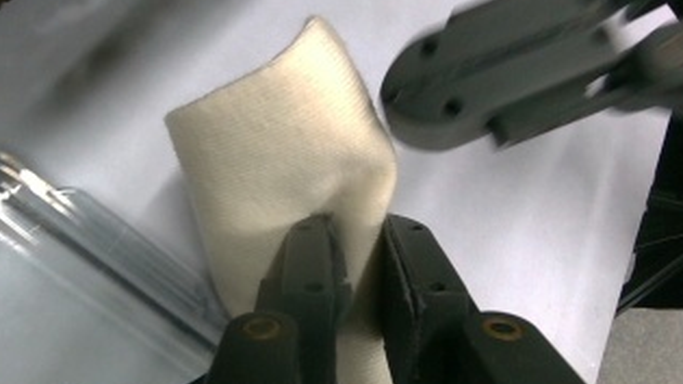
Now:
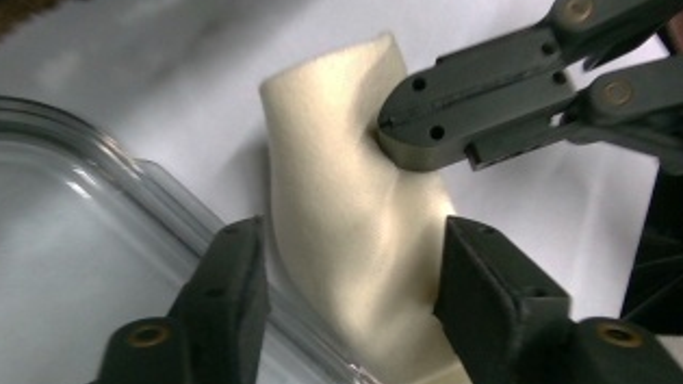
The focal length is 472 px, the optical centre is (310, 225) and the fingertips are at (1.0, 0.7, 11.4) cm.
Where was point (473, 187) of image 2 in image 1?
[467, 181]
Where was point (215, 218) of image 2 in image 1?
[150, 244]
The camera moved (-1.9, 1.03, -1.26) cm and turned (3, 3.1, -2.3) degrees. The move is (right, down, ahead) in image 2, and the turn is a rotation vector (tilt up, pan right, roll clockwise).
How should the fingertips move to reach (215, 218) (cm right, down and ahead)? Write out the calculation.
Same point in image 1: (150, 244)
Lens distortion: small
With the camera's turn undone = (150, 244) rotated by (-3, -3.1, 2.3) degrees = (119, 262)
Shift in x = 119 − 215 = -96 px
Pixels from centre = 119 − 310 = -191 px
Depth = (focal length × move right − pixels from centre × move ahead) / shift = (472 × (-1.9) − (-191) × (-1.26)) / (-96) = (-896.8 − 240.66) / (-96) = -1137.46 / (-96) = 11.8 cm
Right of the camera = (x − centre x) × depth / focal length = (215 − 310) × 11.8 / 472 = -2.4 cm
Down from the camera = (y − centre y) × depth / focal length = (218 − 225) × 11.8 / 472 = -0.2 cm
Offset = (right, down, depth) − fingertips = (-2.4, -0.2, 11.8) − (1.0, 0.7, 11.4) = (-3.4, -0.9, 0.4) cm
Between the fingers? maybe
